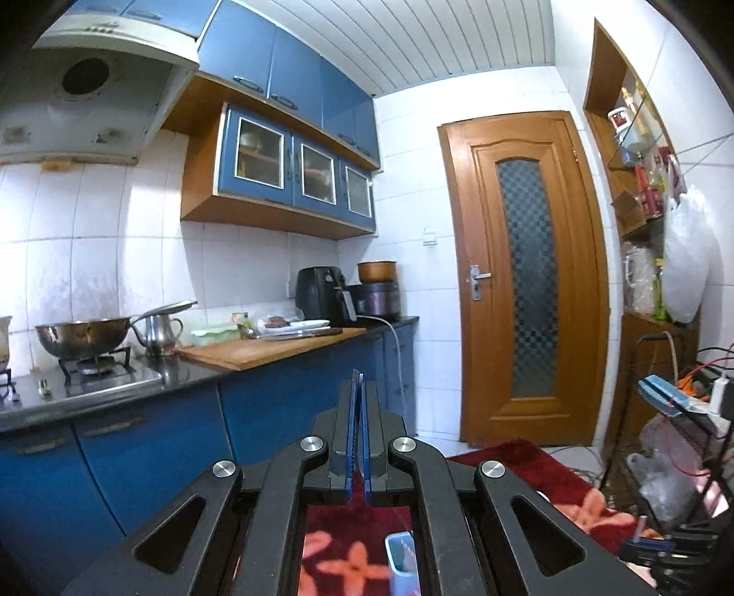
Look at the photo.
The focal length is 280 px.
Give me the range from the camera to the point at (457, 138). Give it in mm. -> Maybe 1323 mm.
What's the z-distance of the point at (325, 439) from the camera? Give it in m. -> Roughly 0.080 m.
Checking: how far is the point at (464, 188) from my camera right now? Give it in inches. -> It's roughly 52.7 in from the lens.
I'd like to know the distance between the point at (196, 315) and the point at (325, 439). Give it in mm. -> 1164 mm
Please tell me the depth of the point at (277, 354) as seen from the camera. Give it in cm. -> Maybe 72.0 cm.
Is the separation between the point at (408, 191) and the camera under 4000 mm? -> yep
